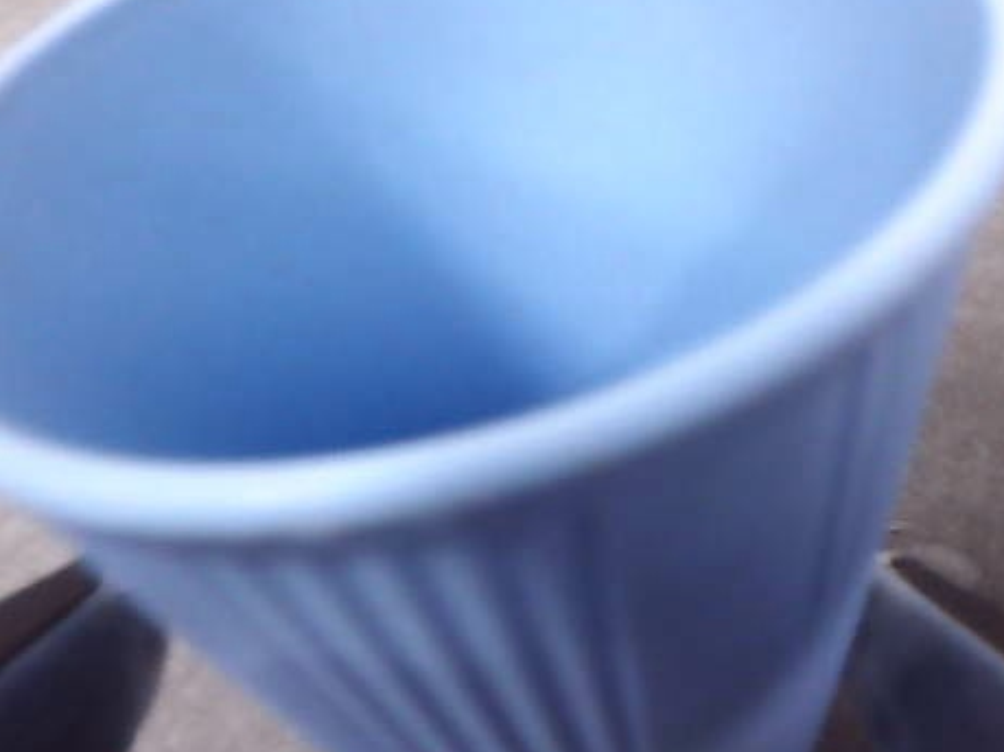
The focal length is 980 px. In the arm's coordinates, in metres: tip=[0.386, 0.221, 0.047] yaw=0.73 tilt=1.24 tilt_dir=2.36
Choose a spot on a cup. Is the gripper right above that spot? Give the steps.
Cup: at (510, 381)
Going straight down, the gripper lands at: (536, 668)
Gap right in the image ≈ 0.003 m
Gap up in the image ≈ 0.021 m
Image right, in the arm's axes = (cos(yaw), sin(yaw)) = (cos(0.73), sin(0.73)) = (0.745, 0.667)
Image up, in the arm's axes = (-sin(yaw), cos(yaw)) = (-0.667, 0.745)
Move = gap right × image right + gap up × image up = 0.003 × (0.745, 0.667) + 0.021 × (-0.667, 0.745) = (-0.012, 0.018) m
Goal = tip + move = (0.386, 0.221) + (-0.012, 0.018) = (0.374, 0.239) m
Distance to move = √((-0.012)² + 0.018²) = 0.022 m
Lined up (within 0.02 m)? 0.022 ≥ 0.02, so no
